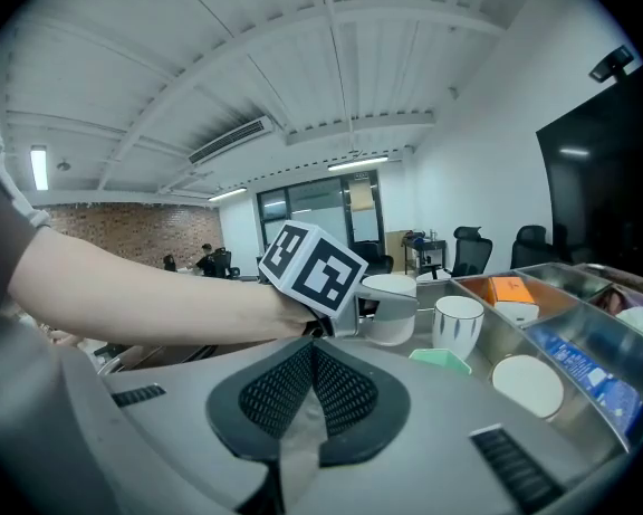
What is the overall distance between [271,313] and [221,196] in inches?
191.20

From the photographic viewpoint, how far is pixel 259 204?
15.138 ft

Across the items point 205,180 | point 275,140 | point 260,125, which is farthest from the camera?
point 205,180

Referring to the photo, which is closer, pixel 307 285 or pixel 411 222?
pixel 307 285

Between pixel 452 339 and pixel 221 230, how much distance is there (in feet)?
19.32

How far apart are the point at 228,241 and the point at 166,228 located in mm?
1948

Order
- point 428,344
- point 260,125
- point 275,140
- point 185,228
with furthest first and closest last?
point 185,228
point 275,140
point 260,125
point 428,344

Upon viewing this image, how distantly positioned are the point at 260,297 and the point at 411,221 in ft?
14.37

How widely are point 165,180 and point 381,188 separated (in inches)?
197.26

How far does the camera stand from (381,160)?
2.95 m

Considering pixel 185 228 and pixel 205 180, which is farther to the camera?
pixel 185 228

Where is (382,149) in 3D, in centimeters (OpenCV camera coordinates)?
(142.3, -248.1, 336.8)

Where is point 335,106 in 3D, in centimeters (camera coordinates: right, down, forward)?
(22.1, -210.4, 187.4)

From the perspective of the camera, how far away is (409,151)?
10.773ft

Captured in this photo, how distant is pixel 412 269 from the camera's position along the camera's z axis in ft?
11.88

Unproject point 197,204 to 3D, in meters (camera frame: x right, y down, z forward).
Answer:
(-3.511, -1.492, 3.943)

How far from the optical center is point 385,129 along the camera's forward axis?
7.440 ft

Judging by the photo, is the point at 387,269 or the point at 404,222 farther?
the point at 404,222

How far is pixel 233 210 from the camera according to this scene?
4644 millimetres

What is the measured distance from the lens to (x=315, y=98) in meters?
1.67

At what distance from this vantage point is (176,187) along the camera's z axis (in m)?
2.82

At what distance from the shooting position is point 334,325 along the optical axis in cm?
16.0

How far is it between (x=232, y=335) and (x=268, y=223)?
4911 mm
